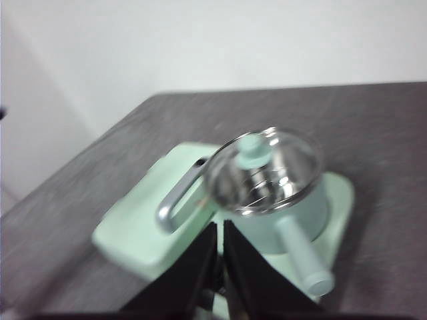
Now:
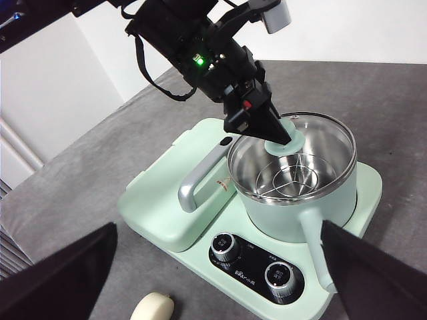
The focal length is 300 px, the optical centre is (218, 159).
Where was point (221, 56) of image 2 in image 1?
moved
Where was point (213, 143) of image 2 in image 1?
[188, 166]
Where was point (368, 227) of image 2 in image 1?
[345, 234]
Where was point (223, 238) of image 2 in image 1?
hidden
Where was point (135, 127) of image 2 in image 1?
[110, 159]
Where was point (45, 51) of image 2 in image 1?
[15, 92]
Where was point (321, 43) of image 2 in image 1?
[285, 70]
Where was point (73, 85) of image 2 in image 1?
[45, 124]
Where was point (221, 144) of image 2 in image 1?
[195, 165]
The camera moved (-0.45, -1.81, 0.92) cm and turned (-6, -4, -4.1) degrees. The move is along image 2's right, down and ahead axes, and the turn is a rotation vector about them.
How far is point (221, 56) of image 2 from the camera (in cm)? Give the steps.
Match in image 1: it moved, so can't triangulate
Depth ≈ 29.1 cm
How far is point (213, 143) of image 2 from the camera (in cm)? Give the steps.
Match in image 1: (188, 166)
Lens distortion: small
Without the rotation = (188, 166) rotated by (6, 4, 4.1) degrees = (210, 133)
Disparity in y = 133 - 143 = -10 px
Pixels from centre = 133 - 159 = -26 px
Depth = (focal length * move down - pixels from centre * move ahead) / disparity = (300 * (-1.81) - (-26) * 0.92) / (-10) = (-543 - (-23.92)) / (-10) = -519.08 / (-10) = 51.9 cm
